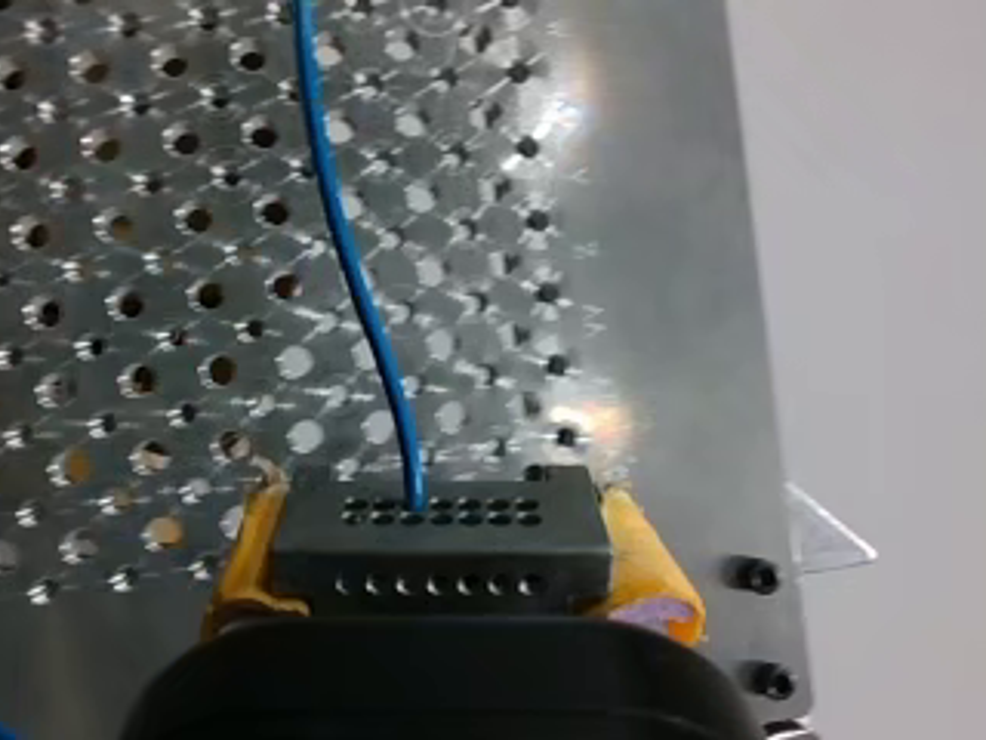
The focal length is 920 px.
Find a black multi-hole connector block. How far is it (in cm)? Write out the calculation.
Pixel: (506, 550)
Edges: (275, 543), (604, 539)
Size in pixels = sqrt((604 - 275)**2 + (543 - 539)**2) = 329 px
True size ~ 3.9 cm
Distance from the camera = focal length * true size / size in pixels = 920 * 3.9 / 329 = 10.9 cm
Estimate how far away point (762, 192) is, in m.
0.277
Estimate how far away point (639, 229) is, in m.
0.256
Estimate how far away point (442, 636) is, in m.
0.081
